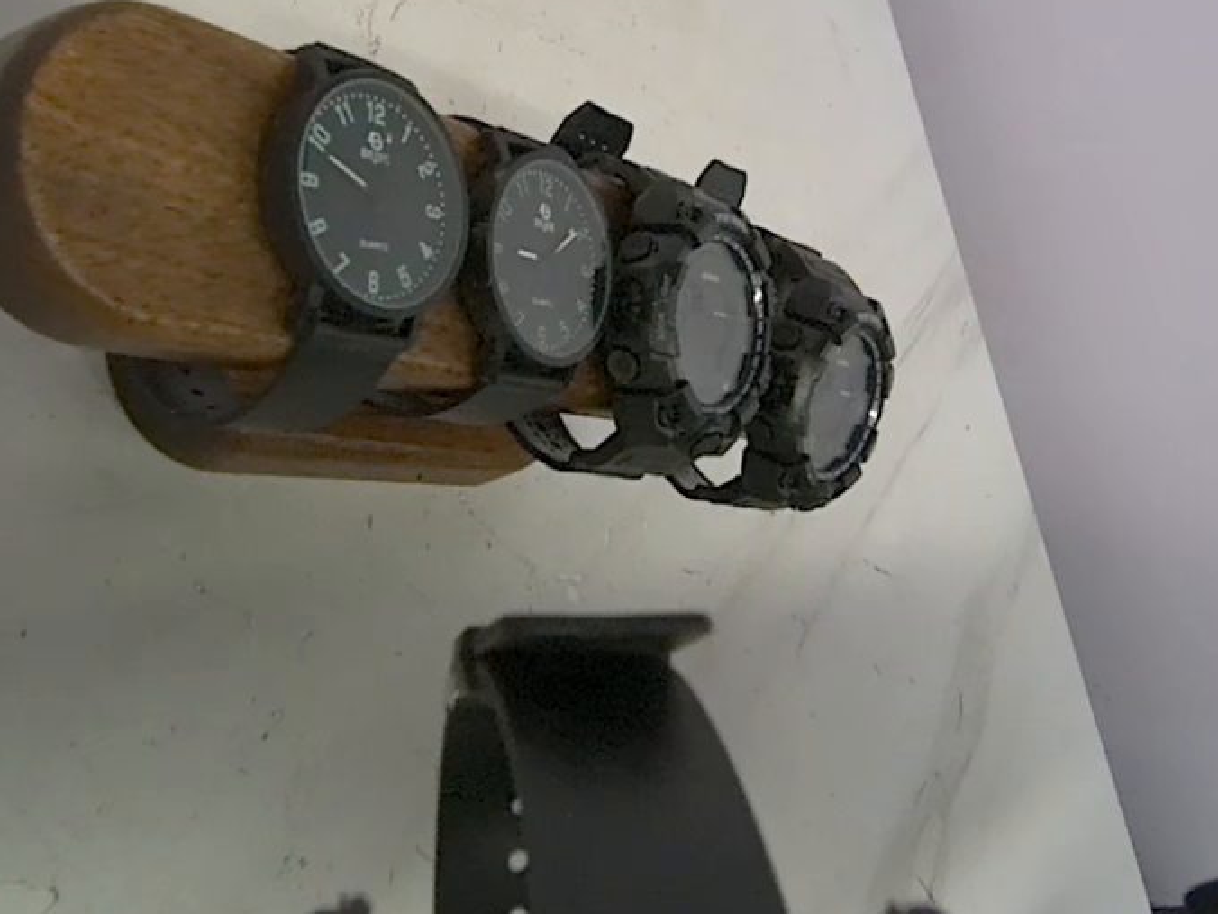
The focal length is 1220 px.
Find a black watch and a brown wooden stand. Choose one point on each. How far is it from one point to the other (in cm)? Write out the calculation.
Black watch: pixel (690, 271), depth ≈ 26.8 cm
Brown wooden stand: pixel (103, 127), depth ≈ 17.6 cm
Offset in the image plane ≈ 9.1 cm
Depth offset = 26.8 − 17.6 = 9.2 cm
Total distance = √(offset in the image plane² + depth offset²) = √(9.1² + 9.2²) = 12.9 cm
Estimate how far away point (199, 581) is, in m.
0.262
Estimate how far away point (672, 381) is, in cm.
26.2
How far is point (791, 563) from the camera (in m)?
0.462
